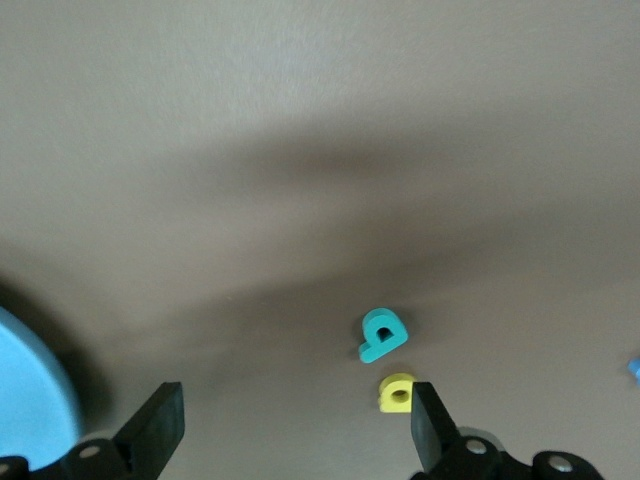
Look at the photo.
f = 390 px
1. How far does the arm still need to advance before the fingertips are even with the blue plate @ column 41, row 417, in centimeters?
6.2 centimeters
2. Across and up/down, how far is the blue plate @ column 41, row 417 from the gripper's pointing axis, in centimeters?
left 15.8 centimeters / down 4.7 centimeters
